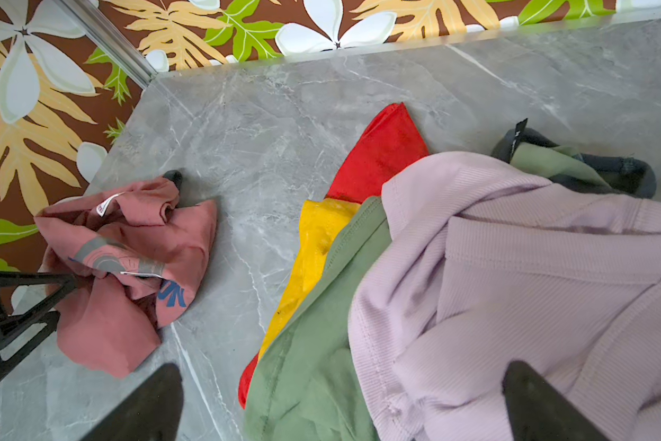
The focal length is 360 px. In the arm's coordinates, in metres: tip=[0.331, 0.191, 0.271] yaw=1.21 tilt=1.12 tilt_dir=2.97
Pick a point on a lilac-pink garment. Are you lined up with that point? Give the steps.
Lilac-pink garment: at (582, 284)
Where the gripper would land if lowered vertically: (422, 415)
Gap right in the picture ≈ 0.092 m
Gap up in the picture ≈ 0.049 m
Picture right, in the arm's axes = (cos(yaw), sin(yaw)) = (cos(1.21), sin(1.21)) = (0.353, 0.936)
Picture up, in the arm's axes = (-sin(yaw), cos(yaw)) = (-0.936, 0.353)
Move = gap right × picture right + gap up × picture up = 0.092 × (0.353, 0.936) + 0.049 × (-0.936, 0.353) = (-0.013, 0.103) m
Goal = tip + move = (0.331, 0.191) + (-0.013, 0.103) = (0.318, 0.294) m
Distance to move = √((-0.013)² + 0.103²) = 0.104 m
Lined up (within 0.02 m)? 0.104 ≥ 0.02, so no
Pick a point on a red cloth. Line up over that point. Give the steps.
Red cloth: at (391, 146)
Where the gripper would land if lowered vertically: (422, 415)
Gap right in the picture ≈ -0.015 m
Gap up in the picture ≈ 0.254 m
Picture right, in the arm's axes = (cos(yaw), sin(yaw)) = (cos(1.21), sin(1.21)) = (0.353, 0.936)
Picture up, in the arm's axes = (-sin(yaw), cos(yaw)) = (-0.936, 0.353)
Move = gap right × picture right + gap up × picture up = -0.015 × (0.353, 0.936) + 0.254 × (-0.936, 0.353) = (-0.243, 0.076) m
Goal = tip + move = (0.331, 0.191) + (-0.243, 0.076) = (0.088, 0.267) m
Distance to move = √((-0.243)² + 0.076²) = 0.255 m
Lined up before the move (within 0.02 m)? 0.255 ≥ 0.02, so no
